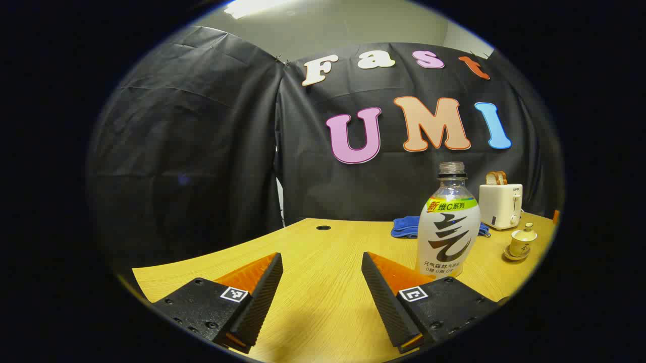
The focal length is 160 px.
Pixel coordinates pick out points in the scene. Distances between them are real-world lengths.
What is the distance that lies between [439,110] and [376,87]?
0.365 metres

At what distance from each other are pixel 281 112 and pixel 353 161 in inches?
21.91

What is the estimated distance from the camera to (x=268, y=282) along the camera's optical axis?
9.5 centimetres

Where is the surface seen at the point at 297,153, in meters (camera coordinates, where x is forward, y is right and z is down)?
(0.852, -0.152, -0.193)

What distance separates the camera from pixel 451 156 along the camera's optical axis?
0.571 metres

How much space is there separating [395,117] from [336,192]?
530 millimetres

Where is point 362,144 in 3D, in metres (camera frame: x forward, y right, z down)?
(0.775, 0.184, -0.231)

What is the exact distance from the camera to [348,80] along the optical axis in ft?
2.538

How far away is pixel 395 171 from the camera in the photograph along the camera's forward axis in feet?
2.308

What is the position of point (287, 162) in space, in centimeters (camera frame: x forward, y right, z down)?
(84.7, -20.6, -13.7)

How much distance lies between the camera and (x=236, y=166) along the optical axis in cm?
67.4

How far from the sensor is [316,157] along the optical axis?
0.859m

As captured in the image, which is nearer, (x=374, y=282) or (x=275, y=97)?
(x=374, y=282)

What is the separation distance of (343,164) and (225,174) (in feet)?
1.916

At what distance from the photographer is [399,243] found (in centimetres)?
39.4

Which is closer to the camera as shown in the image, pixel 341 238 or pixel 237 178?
pixel 341 238

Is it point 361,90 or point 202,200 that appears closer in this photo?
point 202,200

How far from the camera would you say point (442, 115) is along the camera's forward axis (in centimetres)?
55.6

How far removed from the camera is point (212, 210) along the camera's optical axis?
0.558m

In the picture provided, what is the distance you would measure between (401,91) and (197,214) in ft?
3.783

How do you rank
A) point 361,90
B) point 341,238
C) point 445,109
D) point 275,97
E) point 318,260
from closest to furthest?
point 318,260 → point 341,238 → point 445,109 → point 361,90 → point 275,97

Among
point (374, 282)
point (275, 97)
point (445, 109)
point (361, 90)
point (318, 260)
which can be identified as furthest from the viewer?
point (275, 97)

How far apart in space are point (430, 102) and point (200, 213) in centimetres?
119.5
